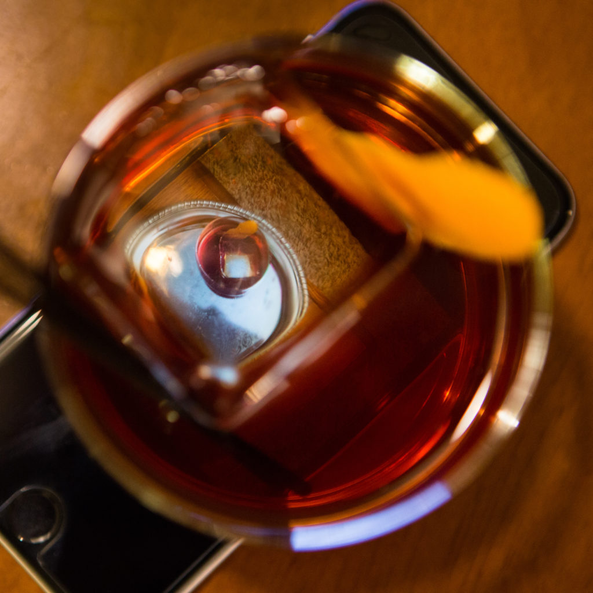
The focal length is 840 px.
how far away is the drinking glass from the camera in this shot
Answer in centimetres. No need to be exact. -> Depth: 15 cm.
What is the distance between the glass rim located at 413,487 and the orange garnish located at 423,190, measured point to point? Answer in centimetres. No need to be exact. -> Around 5 cm.
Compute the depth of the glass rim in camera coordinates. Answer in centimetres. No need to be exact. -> It's about 13 cm away.
